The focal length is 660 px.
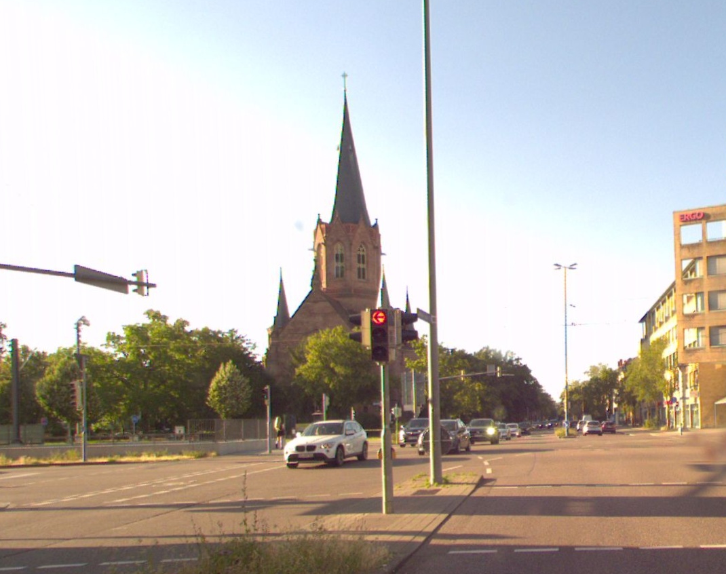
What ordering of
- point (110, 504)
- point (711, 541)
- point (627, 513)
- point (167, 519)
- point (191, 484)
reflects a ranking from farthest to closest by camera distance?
1. point (191, 484)
2. point (110, 504)
3. point (167, 519)
4. point (627, 513)
5. point (711, 541)

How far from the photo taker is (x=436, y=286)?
14734mm

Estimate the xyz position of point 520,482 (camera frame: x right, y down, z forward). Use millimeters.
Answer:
(3360, 4104, 13577)

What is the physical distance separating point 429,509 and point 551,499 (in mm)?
2172

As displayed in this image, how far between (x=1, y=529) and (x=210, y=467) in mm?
13808

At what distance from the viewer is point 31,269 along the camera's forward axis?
847 inches

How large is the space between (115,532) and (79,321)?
66.6 meters

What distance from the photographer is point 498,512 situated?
31.4 feet

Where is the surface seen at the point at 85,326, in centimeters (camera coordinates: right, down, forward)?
(-2479, 447, 7393)

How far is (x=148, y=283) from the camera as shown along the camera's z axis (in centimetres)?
2581

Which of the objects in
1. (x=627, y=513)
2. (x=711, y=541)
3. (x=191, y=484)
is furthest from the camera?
(x=191, y=484)

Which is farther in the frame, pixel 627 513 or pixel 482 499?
pixel 482 499

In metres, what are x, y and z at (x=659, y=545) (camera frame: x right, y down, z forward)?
(3.22, 2.76, 6.42)

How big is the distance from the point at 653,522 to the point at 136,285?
20.7 m

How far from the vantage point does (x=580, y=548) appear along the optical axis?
667cm

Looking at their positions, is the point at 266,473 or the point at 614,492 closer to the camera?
the point at 614,492

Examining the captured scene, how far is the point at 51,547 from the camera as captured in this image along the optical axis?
10014mm

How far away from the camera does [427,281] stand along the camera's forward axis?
14.8 meters

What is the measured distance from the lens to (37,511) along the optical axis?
50.5 feet

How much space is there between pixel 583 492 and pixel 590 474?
3.25 meters

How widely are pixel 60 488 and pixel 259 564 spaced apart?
57.5 feet

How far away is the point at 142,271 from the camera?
26.0 meters

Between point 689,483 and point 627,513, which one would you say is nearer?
point 627,513
